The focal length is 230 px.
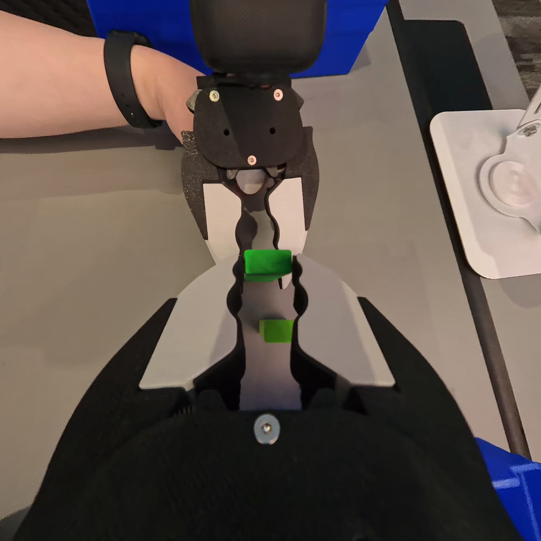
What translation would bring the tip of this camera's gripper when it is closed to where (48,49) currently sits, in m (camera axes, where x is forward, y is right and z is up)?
(0.030, -0.170, 0.164)

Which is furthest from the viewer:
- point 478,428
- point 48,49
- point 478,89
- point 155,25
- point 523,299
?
point 478,89

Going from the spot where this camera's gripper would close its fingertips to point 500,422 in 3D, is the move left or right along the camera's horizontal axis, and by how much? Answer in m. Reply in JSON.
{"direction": "right", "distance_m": 0.243}

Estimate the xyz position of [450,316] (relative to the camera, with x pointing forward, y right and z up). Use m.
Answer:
(0.255, 0.202, -0.051)

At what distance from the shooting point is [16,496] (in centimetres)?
19.1

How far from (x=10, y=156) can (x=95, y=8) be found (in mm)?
174

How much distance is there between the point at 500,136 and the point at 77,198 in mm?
527

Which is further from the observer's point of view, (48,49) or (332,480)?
(48,49)

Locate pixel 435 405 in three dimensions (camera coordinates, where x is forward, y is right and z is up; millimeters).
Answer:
(58, 42, -35)

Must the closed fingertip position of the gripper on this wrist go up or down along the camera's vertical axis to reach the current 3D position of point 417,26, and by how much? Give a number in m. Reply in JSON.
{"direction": "up", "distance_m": 0.353}

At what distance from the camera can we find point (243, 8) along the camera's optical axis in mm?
67

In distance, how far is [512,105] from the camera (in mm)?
321

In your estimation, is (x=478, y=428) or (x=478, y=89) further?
(x=478, y=89)

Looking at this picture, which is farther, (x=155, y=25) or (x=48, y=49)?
(x=155, y=25)

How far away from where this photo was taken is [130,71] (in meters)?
0.18

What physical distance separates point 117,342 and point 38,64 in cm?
23.7

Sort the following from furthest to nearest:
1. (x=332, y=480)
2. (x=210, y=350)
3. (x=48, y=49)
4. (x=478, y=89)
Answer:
(x=478, y=89) → (x=48, y=49) → (x=210, y=350) → (x=332, y=480)

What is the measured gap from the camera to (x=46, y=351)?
0.21 m

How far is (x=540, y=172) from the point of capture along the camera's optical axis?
0.964 ft

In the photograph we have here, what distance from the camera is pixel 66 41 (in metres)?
0.18

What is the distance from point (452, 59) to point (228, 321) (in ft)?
1.61

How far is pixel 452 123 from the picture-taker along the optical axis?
0.30m

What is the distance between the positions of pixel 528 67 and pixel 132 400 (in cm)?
239.9

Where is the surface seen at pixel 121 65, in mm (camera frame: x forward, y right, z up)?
(181, -119, 163)

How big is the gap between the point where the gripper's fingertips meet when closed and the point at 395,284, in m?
0.18

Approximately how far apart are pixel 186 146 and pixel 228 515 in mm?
174

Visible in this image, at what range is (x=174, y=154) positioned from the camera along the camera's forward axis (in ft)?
0.86
